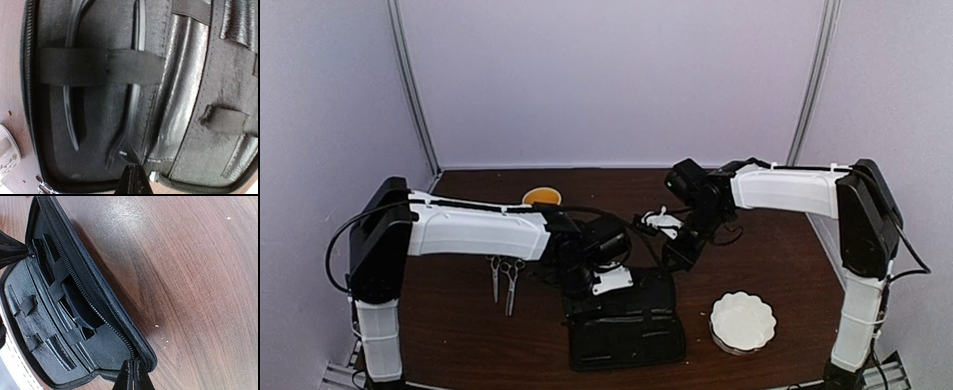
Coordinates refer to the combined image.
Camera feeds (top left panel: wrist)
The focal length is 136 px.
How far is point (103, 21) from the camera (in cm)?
6.6
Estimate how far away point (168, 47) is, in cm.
7.6
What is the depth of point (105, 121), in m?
0.088
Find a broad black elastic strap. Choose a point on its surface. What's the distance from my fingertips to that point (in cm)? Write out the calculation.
Where the fingertips would meet: at (133, 171), depth ~ 9.3 cm
Broad black elastic strap: at (101, 66), depth ~ 7.2 cm
Forward = object depth - fingertip depth = 7.2 - 9.3 = -2.1 cm
Right of the fingertips ~ -1.8 cm
Down from the fingertips ~ -7.2 cm
Straight-line distance = sqrt(forward**2 + right**2 + down**2) = sqrt((-2.1)**2 + (-1.8)**2 + (-7.2)**2) = 7.7 cm
